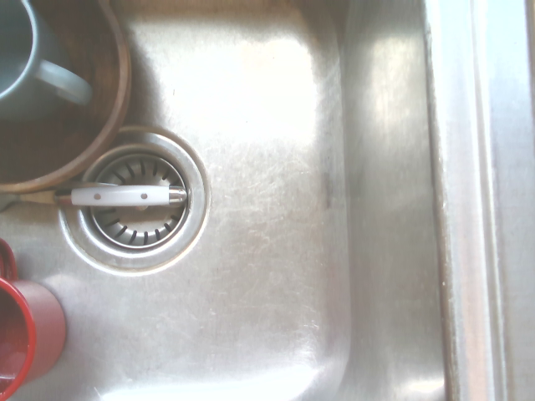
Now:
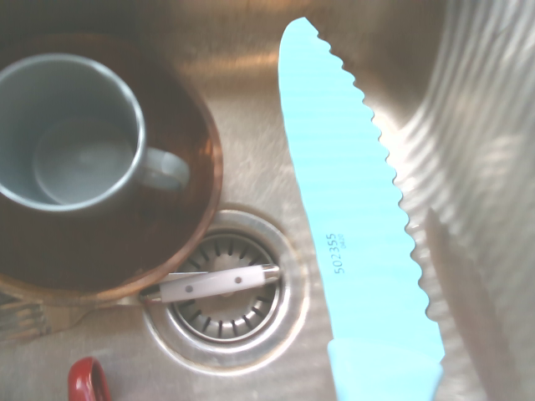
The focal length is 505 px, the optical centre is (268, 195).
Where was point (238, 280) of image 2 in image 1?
[144, 196]
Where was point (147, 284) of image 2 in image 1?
[43, 183]
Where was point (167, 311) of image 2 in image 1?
[80, 213]
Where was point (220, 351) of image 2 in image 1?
[119, 254]
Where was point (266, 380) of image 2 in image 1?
[154, 284]
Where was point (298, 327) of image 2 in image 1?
[192, 245]
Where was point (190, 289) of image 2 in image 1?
[98, 197]
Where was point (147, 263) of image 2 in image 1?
[57, 168]
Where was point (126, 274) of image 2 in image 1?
[38, 174]
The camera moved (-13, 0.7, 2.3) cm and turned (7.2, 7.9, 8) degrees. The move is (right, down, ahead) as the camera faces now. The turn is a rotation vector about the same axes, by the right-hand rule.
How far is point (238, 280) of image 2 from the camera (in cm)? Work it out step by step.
Same point in image 1: (144, 196)
Lens distortion: small
Corrected for the turn = (144, 196) rotated by (-7.2, -7.9, -8) degrees = (71, 285)
Disparity in x = 71 − 238 = -167 px
Pixels from centre = 71 − 268 = -197 px
Depth = (focal length × move right − pixels from centre × move ahead) ÷ disparity = (505 × (-13) − (-197) × 2.3) ÷ (-167) = (-6565 − (-453.1)) ÷ (-167) = -6111.9 ÷ (-167) = 36.6 cm
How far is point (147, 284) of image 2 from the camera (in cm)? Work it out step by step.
Same point in image 1: (43, 183)
Lens distortion: small
Corrected for the turn = (43, 183) rotated by (-7.2, -7.9, -8) degrees = (-44, 287)
Disparity in x = -44 − 147 = -191 px
Pixels from centre = -44 − 268 = -312 px
Depth = (focal length × move right − pixels from centre × move ahead) ÷ disparity = (505 × (-13) − (-312) × 2.3) ÷ (-191) = (-6565 − (-717.6)) ÷ (-191) = -5847.4 ÷ (-191) = 30.6 cm
